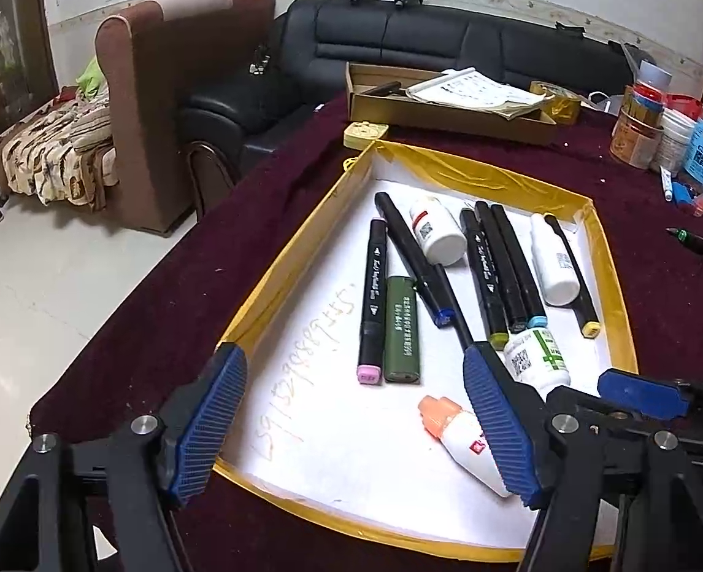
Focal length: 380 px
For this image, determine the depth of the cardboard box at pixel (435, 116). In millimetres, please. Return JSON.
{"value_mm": 439}
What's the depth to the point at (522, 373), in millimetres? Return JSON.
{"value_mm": 195}
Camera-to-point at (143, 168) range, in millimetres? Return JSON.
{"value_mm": 1180}
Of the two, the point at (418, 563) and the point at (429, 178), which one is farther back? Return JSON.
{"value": "point at (429, 178)"}
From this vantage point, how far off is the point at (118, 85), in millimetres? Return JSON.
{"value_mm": 946}
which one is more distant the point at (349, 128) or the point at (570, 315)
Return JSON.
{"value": "point at (349, 128)"}
